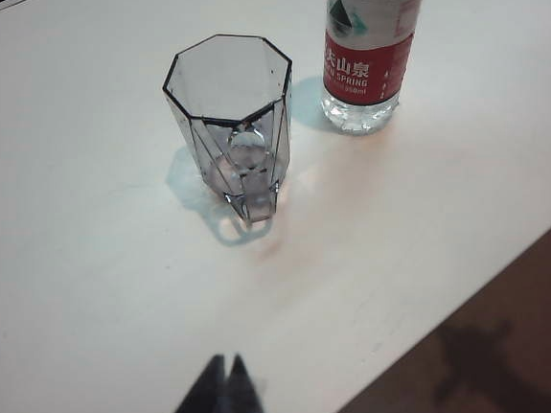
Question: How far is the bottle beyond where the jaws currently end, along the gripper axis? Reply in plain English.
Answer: 241 mm more.

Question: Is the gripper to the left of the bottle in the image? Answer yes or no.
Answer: yes

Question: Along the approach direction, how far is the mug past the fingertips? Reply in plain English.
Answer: Still 171 mm.

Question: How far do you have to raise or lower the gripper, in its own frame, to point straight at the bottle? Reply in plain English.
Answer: Looks like 26 mm up.

